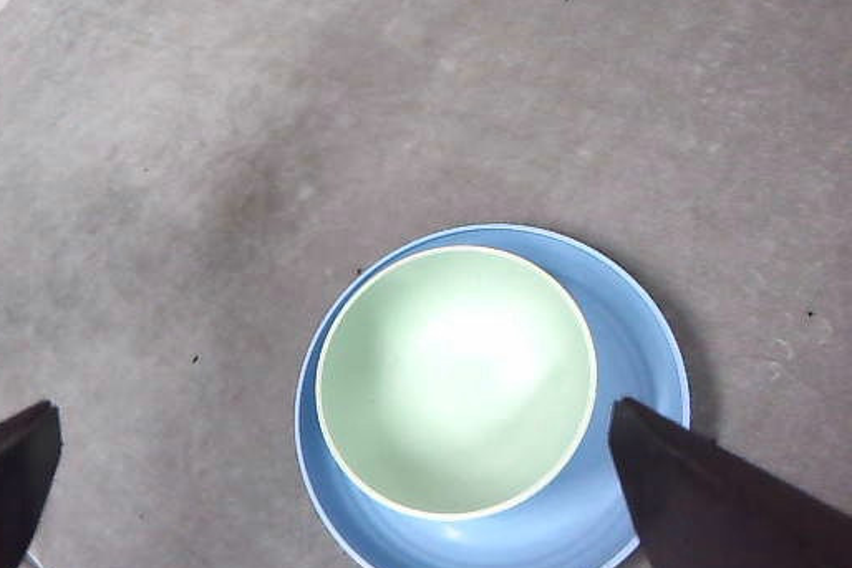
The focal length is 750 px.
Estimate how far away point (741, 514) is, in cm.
8.8
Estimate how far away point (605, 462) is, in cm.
36.4
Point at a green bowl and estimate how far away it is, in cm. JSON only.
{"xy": [456, 388], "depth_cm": 40.7}
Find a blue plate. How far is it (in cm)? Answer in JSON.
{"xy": [522, 557], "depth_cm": 35.5}
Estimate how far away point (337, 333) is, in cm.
39.5
